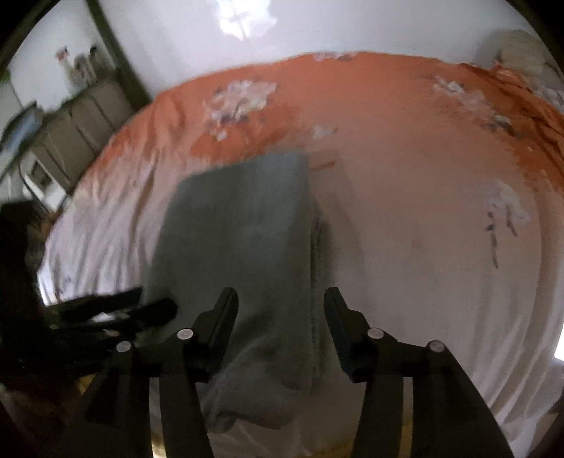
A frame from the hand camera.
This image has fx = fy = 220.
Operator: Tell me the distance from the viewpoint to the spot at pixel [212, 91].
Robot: 523 mm.
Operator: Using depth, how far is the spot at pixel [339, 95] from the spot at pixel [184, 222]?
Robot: 357 mm.
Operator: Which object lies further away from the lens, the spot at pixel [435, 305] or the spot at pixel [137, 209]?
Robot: The spot at pixel [137, 209].
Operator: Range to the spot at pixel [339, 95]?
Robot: 334 mm.
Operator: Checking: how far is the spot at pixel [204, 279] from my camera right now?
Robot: 144 mm.
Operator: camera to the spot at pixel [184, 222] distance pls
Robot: 165 mm.
